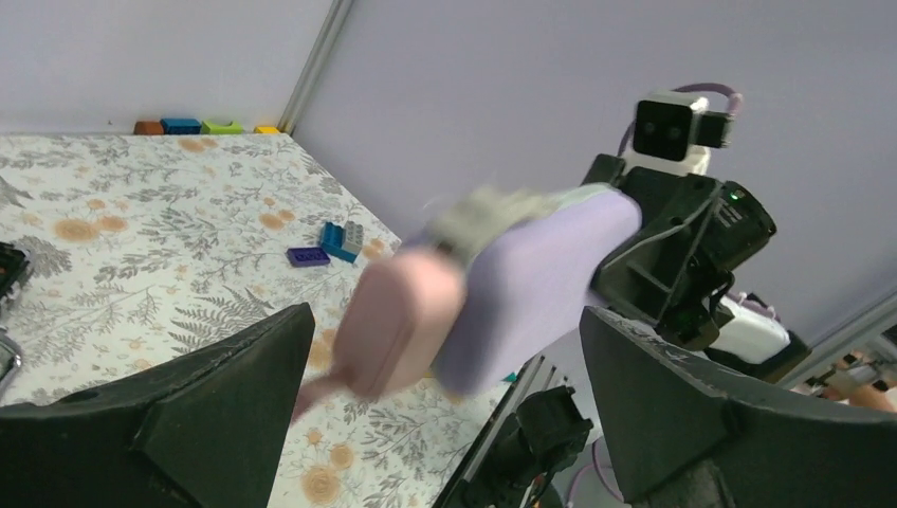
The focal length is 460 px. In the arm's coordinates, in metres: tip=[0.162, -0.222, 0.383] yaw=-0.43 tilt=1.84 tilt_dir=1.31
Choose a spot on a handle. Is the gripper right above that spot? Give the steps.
Handle: pixel (397, 318)
Going straight down, the gripper lands at: (444, 316)
Gap right in the image ≈ -0.016 m
Gap up in the image ≈ -0.013 m
Image right, in the arm's axes = (cos(yaw), sin(yaw)) = (cos(-0.43), sin(-0.43)) = (0.909, -0.417)
Image up, in the arm's axes = (-sin(yaw), cos(yaw)) = (0.417, 0.909)
Move = gap right * image right + gap up * image up = -0.016 * (0.909, -0.417) + (-0.013) * (0.417, 0.909) = (-0.020, -0.005) m
New position = tip + move = (0.162, -0.222) + (-0.020, -0.005) = (0.142, -0.227) m
Distance to move = sqrt((-0.020)^2 + (-0.005)^2) = 0.021 m
Lined up (within 0.02 m)? 0.021 >= 0.02, so no
